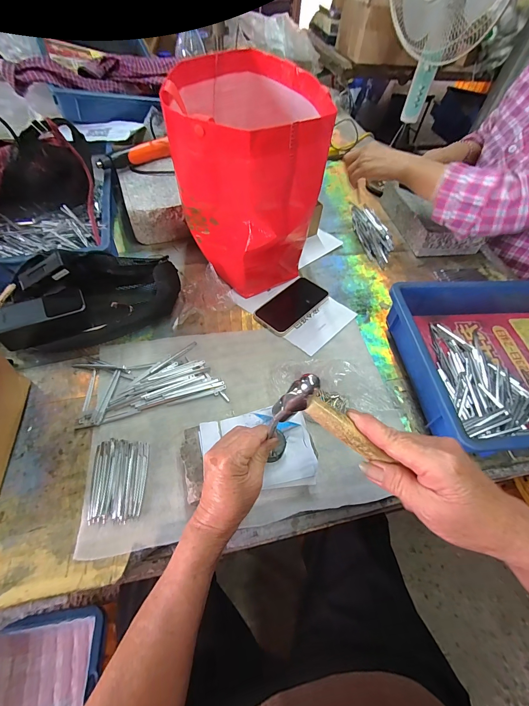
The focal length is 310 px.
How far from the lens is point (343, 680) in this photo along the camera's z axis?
1.058ft

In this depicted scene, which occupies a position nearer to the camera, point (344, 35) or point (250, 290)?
point (250, 290)

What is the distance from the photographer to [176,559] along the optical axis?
0.282 m

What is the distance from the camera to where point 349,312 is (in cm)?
57.8

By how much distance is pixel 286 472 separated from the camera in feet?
1.222

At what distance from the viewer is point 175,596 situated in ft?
0.858

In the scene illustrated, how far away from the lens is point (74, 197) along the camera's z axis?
62.2 cm

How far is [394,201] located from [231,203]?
491 millimetres

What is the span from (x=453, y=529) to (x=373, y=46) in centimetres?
147.6

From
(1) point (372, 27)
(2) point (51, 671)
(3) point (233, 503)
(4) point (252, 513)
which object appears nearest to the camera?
(3) point (233, 503)

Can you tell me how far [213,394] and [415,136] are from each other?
8.055 feet

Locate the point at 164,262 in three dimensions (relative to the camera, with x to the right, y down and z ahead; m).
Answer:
(-0.180, -0.162, 0.558)

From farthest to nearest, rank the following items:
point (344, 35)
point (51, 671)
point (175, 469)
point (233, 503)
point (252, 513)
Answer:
1. point (344, 35)
2. point (51, 671)
3. point (175, 469)
4. point (252, 513)
5. point (233, 503)

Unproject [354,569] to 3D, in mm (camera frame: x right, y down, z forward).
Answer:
(120, 289, 412)

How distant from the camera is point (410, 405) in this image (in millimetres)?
481

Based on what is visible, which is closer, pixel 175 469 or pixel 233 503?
pixel 233 503

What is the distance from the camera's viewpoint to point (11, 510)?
0.369 m

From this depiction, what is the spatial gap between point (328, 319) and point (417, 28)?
100.6cm

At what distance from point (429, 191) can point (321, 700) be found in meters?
0.726

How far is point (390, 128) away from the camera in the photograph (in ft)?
5.598

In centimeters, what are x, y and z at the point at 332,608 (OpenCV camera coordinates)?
(8.4, 31.7, 38.4)

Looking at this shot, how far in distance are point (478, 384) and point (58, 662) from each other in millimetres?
778

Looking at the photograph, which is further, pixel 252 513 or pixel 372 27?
pixel 372 27
